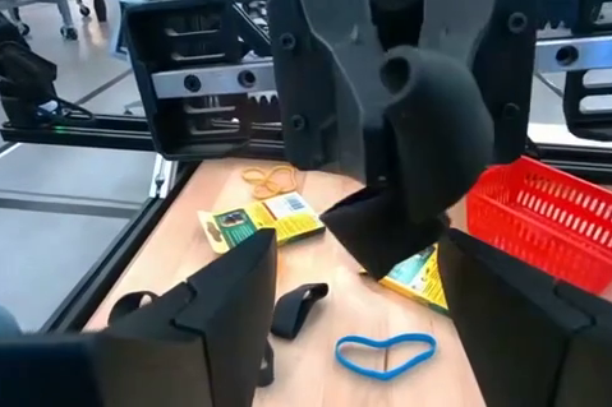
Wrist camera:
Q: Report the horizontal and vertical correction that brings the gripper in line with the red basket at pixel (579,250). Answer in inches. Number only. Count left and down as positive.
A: -7.8, 4.7
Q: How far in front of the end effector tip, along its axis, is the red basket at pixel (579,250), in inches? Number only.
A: 7.8
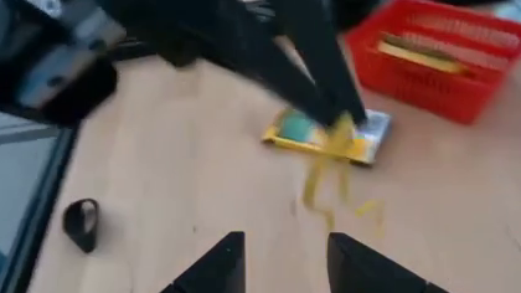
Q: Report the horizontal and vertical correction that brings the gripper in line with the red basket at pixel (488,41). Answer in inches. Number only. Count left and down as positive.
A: -9.1, -1.9
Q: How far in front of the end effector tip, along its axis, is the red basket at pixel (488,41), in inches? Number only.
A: 13.5
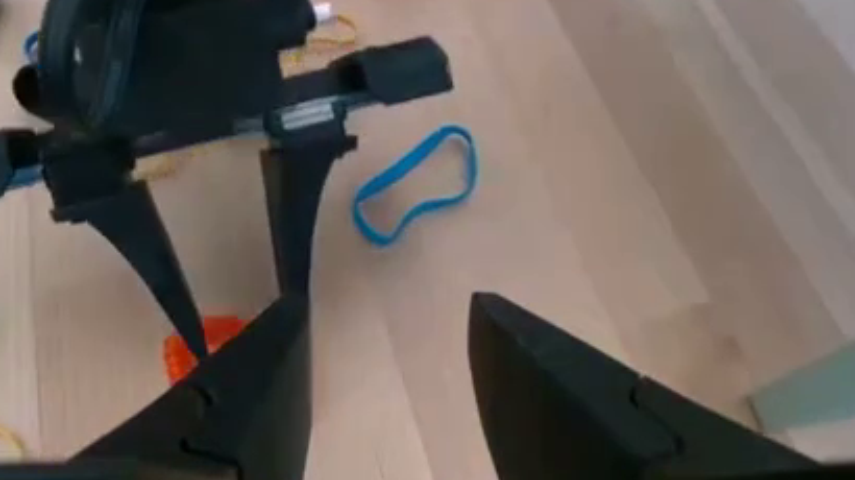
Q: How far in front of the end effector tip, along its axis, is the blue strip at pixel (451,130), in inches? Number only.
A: 8.7
